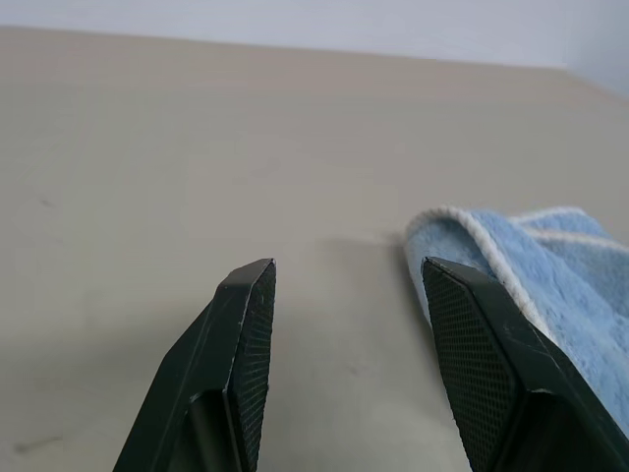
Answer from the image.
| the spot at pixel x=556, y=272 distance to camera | 179 millimeters |
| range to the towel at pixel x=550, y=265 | 180 millimeters |
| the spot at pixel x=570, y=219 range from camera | 235 millimeters |
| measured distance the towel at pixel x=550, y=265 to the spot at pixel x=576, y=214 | 83 millimeters |
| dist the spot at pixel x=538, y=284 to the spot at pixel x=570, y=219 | 92 millimeters |
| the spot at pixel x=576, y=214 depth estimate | 238 millimeters |
